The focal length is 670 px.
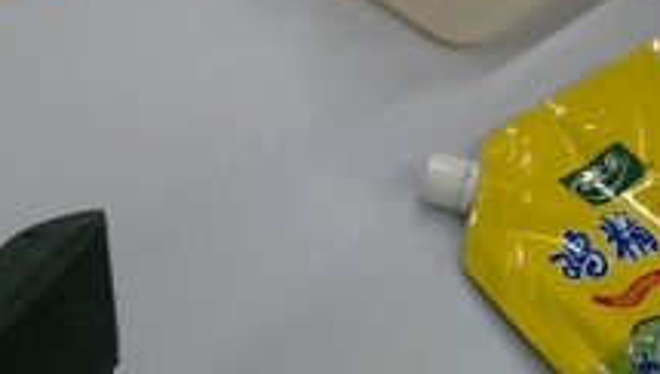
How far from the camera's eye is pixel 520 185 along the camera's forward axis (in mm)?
263

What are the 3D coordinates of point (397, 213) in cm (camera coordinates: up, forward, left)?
(-1.1, 27.0, -2.7)

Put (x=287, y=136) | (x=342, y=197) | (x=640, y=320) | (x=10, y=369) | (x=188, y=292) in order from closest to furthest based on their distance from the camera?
1. (x=10, y=369)
2. (x=640, y=320)
3. (x=188, y=292)
4. (x=342, y=197)
5. (x=287, y=136)

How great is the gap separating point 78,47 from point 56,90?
0.108 ft

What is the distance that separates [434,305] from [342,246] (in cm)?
4.2

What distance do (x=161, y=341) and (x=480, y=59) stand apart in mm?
207

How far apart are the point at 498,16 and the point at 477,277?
0.473 ft

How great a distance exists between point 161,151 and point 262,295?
0.088 metres

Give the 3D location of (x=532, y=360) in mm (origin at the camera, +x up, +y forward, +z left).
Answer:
(-60, 228, -70)

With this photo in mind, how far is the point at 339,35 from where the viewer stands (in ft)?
1.141

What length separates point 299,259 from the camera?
0.836 ft

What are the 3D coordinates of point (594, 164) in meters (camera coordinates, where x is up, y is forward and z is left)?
(0.009, 0.274, -0.108)

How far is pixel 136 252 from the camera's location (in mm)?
256

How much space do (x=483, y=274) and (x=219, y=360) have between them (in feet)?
0.325

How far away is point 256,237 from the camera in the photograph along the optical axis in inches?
10.32

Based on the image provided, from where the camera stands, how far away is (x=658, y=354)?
206 mm

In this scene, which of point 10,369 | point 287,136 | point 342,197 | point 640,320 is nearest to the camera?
point 10,369

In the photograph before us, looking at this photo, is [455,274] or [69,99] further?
[69,99]

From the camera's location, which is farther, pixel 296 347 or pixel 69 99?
pixel 69 99

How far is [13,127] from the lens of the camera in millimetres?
301

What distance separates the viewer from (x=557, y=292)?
0.228 metres

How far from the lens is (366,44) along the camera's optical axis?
34.3cm
